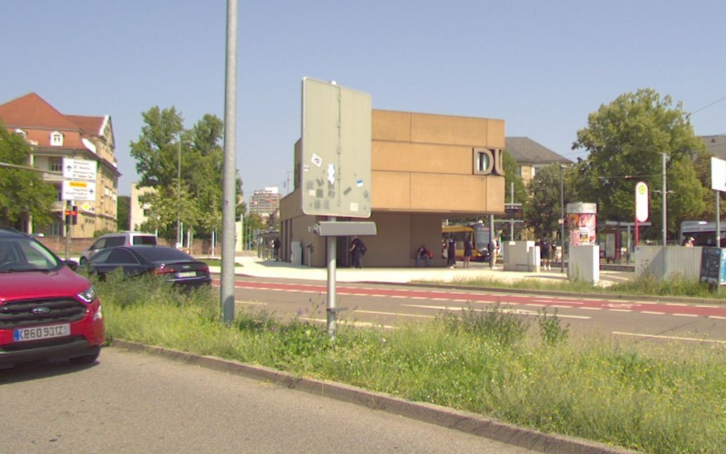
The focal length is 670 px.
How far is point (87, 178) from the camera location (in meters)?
41.5

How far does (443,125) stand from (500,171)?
12.6ft

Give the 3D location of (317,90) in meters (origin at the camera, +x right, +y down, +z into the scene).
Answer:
(-0.53, -1.61, 8.16)

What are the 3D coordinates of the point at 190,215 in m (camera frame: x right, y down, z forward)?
(-10.81, -0.69, 44.08)

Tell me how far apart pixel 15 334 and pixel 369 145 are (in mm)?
4462

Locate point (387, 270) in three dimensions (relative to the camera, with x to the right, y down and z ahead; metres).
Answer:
(1.34, 2.18, 34.45)

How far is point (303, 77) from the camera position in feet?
26.1

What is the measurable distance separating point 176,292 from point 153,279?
0.69m

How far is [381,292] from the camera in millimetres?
20081

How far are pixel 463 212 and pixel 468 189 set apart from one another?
1.14 meters

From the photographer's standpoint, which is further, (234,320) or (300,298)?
(300,298)

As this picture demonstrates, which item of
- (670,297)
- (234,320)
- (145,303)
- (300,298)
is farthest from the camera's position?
(300,298)

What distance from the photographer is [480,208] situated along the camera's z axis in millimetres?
33045

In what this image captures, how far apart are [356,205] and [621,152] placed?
7500cm

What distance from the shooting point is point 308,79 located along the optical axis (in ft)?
26.4

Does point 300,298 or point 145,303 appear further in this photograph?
point 300,298

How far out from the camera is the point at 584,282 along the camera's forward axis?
1880 centimetres

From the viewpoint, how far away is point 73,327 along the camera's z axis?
790 centimetres

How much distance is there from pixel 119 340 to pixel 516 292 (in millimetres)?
12216

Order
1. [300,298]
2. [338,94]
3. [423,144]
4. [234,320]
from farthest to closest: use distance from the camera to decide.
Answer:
[423,144]
[300,298]
[234,320]
[338,94]

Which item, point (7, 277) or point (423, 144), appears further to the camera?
point (423, 144)

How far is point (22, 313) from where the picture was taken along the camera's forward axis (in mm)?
7549

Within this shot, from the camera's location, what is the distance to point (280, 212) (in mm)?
50891
